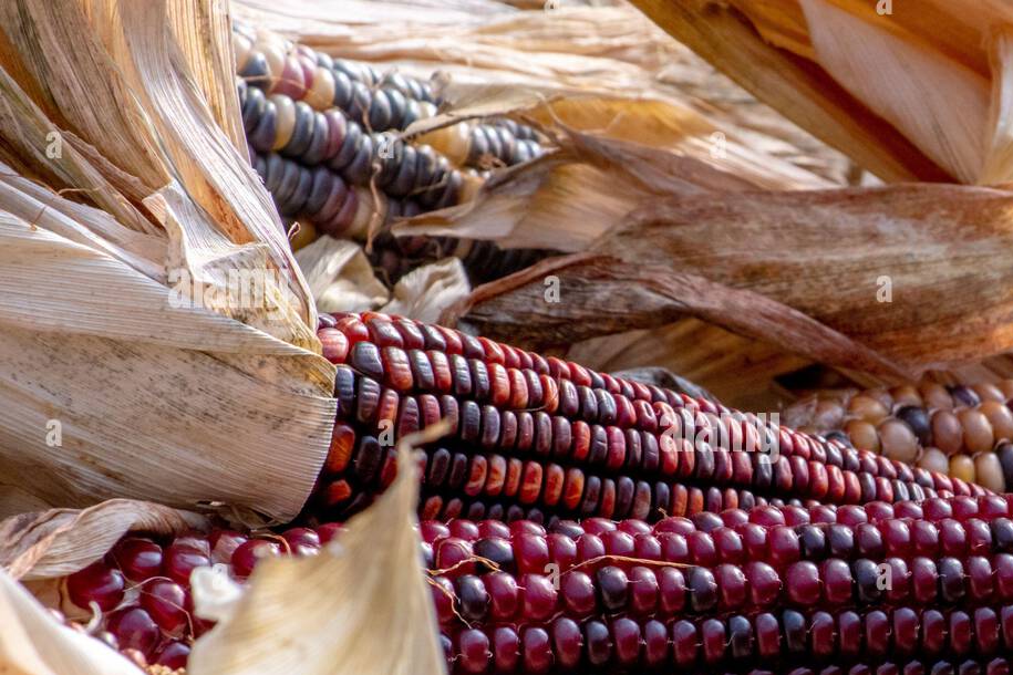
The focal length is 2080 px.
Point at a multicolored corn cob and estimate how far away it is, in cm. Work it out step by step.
Position in the image: (561, 435)
Edges: (337, 395), (970, 492)
Apparent size = sqrt((970 - 337)^2 + (492 - 395)^2) = 640 px
Physical size: about 10.0 cm
Distance from the camera = focal length * physical size / apparent size = 2080 * 10.0 / 640 = 32.5 cm
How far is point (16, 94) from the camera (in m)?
0.294
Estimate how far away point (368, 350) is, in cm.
31.0
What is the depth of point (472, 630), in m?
0.289
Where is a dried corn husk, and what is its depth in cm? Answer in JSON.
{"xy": [930, 253], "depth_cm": 37.9}
